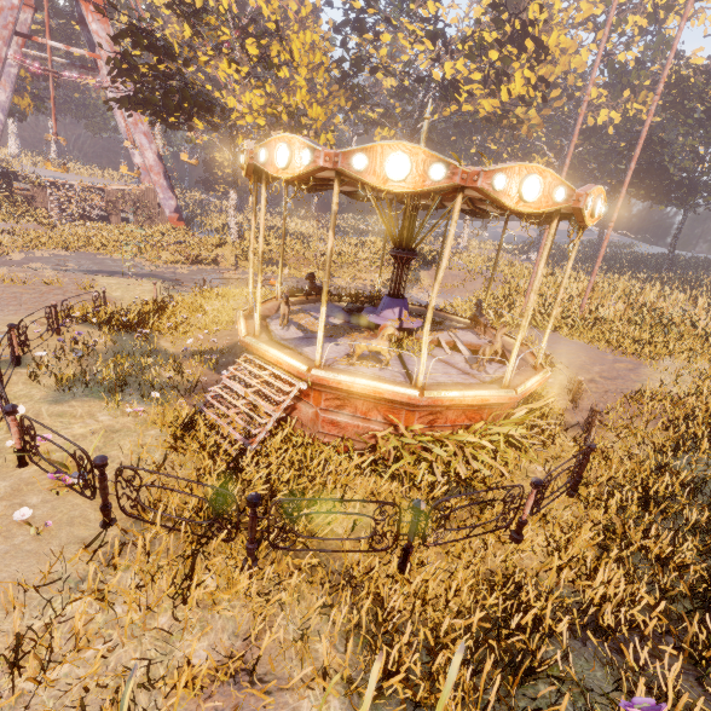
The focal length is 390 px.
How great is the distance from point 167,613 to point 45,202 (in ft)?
127

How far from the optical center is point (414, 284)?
2760 centimetres

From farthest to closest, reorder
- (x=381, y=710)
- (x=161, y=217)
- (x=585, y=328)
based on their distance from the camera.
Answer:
1. (x=161, y=217)
2. (x=585, y=328)
3. (x=381, y=710)

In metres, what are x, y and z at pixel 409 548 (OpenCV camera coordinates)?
(0.69, 2.49, 4.94)

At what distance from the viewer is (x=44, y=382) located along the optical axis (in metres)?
8.02

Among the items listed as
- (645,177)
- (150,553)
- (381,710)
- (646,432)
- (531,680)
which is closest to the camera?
(381,710)

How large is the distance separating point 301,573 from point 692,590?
5.22 m

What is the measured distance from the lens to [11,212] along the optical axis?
28476mm

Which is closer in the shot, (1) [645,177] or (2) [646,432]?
(2) [646,432]

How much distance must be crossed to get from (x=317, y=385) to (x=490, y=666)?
4.71 meters

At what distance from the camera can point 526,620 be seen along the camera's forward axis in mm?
4538

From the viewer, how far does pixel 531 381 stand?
26.4 ft

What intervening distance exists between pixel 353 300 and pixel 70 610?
34.7 feet

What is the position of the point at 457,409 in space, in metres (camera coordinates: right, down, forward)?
(2.01, 1.07, 7.61)

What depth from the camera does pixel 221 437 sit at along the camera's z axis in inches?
280

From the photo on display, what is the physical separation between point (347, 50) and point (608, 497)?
37.8 m

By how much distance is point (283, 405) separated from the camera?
23.1ft

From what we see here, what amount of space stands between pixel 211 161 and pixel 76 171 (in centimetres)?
3087

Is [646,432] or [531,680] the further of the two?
[646,432]

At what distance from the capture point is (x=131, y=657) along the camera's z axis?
146 inches

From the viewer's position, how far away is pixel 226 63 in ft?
68.2

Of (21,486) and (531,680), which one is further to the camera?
(21,486)

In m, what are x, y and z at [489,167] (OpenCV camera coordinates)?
(1.92, -2.69, 5.60)
